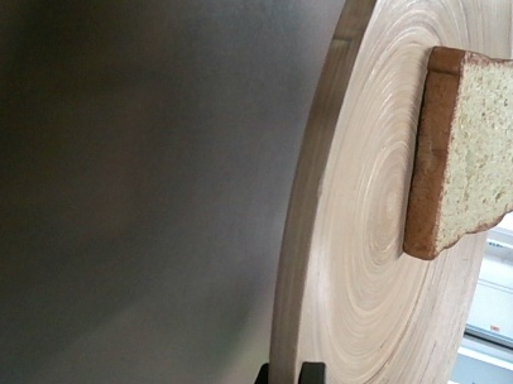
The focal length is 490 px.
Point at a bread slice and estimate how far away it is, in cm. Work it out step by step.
Position in the image: (483, 113)
Edges: (463, 236), (491, 58)
Span in pixels = √((491 - 463)² + (236 - 58)²) = 180 px
Real span ≈ 9.4 cm
Distance = focal length · real span / span in pixels = 490 · 9.4 / 180 = 25.6 cm
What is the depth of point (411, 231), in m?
0.24
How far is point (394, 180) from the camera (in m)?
0.22
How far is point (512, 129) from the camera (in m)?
0.29
